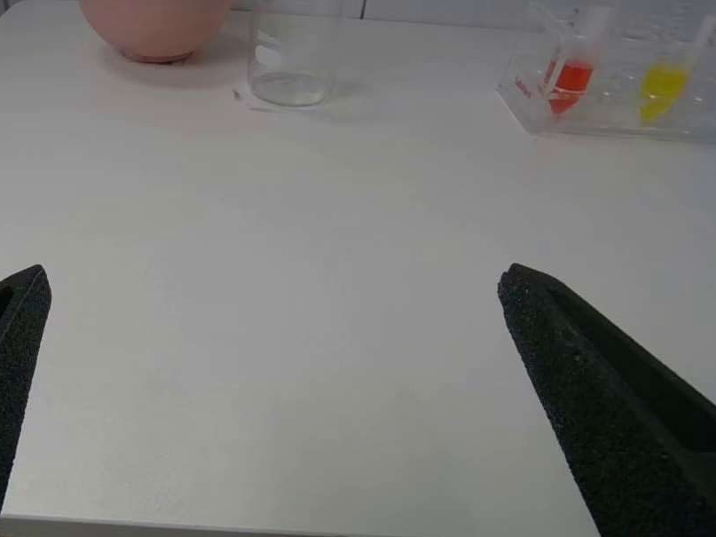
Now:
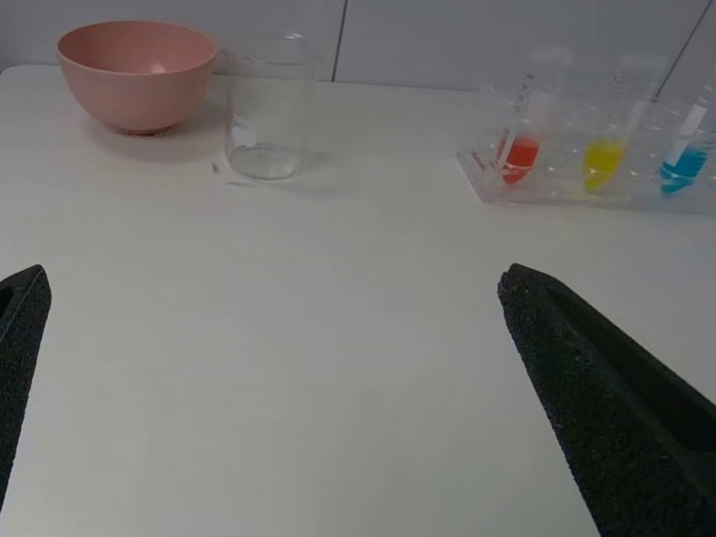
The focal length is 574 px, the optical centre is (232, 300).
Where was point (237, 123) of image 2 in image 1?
[262, 41]
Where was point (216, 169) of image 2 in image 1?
[237, 96]
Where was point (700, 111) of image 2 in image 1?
out of view
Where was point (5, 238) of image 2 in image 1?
[11, 159]
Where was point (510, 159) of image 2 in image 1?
[560, 82]
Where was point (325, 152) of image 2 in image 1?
[355, 81]
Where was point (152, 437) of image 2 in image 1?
[168, 357]
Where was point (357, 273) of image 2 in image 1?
[392, 198]
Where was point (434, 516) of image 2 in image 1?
[486, 444]
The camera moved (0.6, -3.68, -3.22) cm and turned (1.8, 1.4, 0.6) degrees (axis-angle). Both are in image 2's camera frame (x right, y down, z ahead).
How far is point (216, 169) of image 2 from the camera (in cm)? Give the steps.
In image 1: (237, 96)
Lens distortion: small
Corrected for the turn = (237, 96) rotated by (-1.8, -1.4, -0.6) degrees = (221, 116)
Disparity in y = 116 − 169 = -53 px
Pixels from centre = 116 − 300 = -184 px
Depth = (focal length × move down − pixels from centre × move ahead) ÷ disparity = (574 × (-3.68) − (-184) × (-3.22)) ÷ (-53) = (-2112.32 − 592.48) ÷ (-53) = -2704.8 ÷ (-53) = 51.0 cm
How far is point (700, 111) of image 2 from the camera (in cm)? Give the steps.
In image 1: out of view, so can't triangulate
Depth by eye ≈ 46.9 cm
